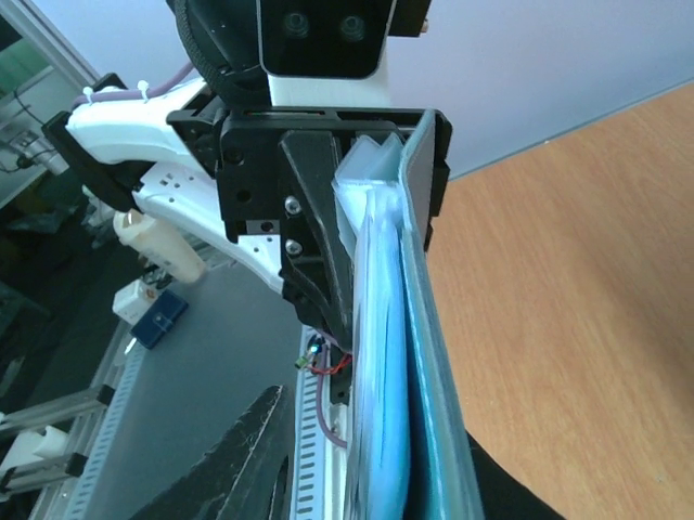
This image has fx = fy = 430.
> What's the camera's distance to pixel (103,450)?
25.4 in
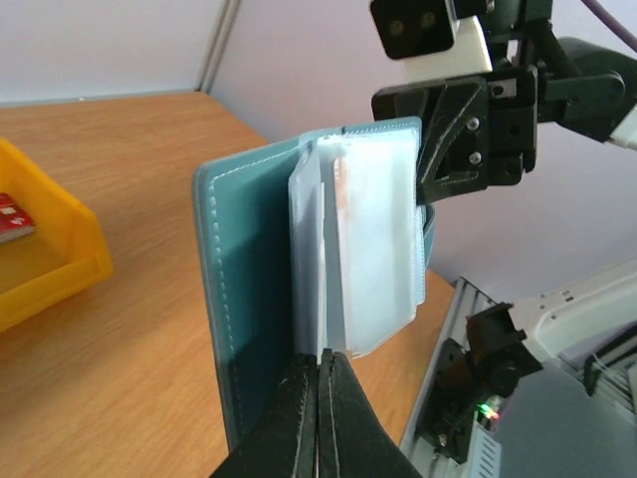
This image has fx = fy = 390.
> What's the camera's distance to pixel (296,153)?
4.5 in
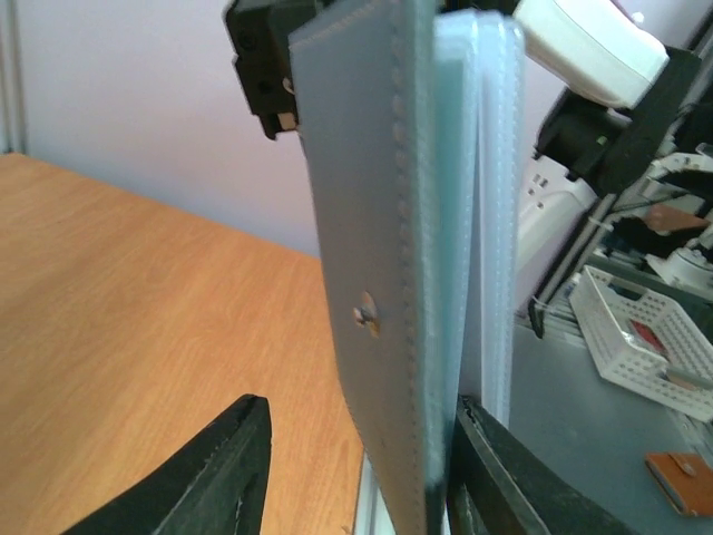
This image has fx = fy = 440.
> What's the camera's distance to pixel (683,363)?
31.5 in
